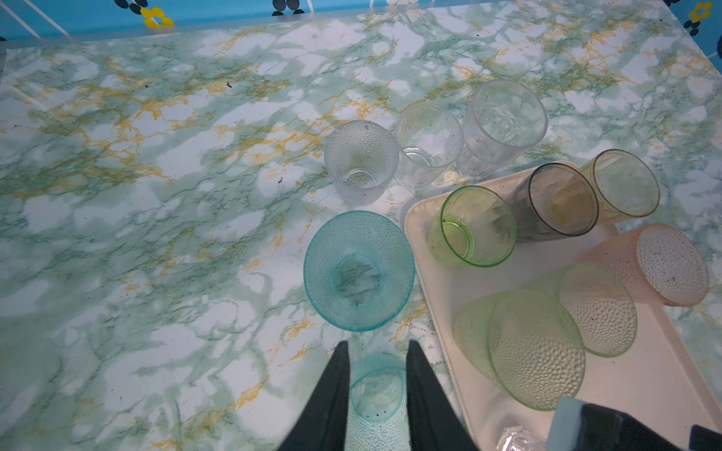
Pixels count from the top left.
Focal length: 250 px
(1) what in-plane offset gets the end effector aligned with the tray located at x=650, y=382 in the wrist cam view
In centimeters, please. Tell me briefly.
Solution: Adjust 30.6cm to the right and 20.1cm down.
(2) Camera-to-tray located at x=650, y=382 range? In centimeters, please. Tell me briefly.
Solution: Maybe 28.0cm.
